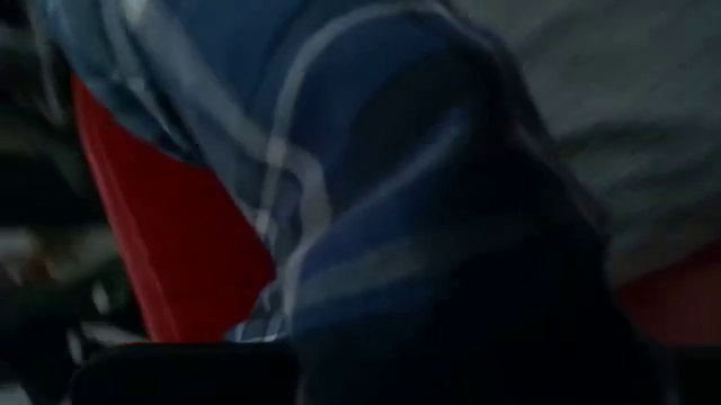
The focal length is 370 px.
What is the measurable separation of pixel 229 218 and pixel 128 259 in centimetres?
7.2

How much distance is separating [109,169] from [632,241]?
0.375 meters

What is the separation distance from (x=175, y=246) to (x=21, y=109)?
530 millimetres

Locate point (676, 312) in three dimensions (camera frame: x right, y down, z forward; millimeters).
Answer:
(171, 59, 196)

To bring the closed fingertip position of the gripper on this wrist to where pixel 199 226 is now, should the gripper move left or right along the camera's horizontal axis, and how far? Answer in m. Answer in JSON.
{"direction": "left", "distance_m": 0.132}

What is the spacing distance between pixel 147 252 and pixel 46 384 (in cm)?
76.3

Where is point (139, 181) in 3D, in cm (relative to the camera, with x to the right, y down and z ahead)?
(-18.0, -1.8, 29.1)

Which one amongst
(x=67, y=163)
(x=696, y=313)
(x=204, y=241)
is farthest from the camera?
(x=67, y=163)

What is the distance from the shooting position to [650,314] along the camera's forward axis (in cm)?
20.2

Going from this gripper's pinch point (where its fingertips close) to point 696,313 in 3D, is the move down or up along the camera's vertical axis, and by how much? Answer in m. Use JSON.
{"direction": "down", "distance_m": 0.040}

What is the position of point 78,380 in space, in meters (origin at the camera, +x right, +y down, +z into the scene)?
(-0.028, 0.018, 0.036)

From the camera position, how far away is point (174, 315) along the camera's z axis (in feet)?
0.718

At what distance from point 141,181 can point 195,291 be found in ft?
0.391

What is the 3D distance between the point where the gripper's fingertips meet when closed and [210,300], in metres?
0.167

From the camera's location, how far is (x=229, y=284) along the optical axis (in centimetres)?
23.9

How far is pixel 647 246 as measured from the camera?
7.95 inches

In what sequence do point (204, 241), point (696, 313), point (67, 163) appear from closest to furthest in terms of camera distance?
point (696, 313)
point (204, 241)
point (67, 163)

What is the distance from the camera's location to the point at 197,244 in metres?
0.258

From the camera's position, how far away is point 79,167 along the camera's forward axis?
21.25 inches

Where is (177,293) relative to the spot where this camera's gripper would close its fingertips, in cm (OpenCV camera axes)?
(-12.8, 3.8, 12.0)

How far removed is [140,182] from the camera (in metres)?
0.291

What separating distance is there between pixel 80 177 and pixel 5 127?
138 mm

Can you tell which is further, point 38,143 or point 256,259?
point 38,143

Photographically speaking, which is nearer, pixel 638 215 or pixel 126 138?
pixel 638 215

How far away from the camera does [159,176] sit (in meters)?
0.299

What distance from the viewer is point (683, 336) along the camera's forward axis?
0.635ft

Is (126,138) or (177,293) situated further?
(126,138)
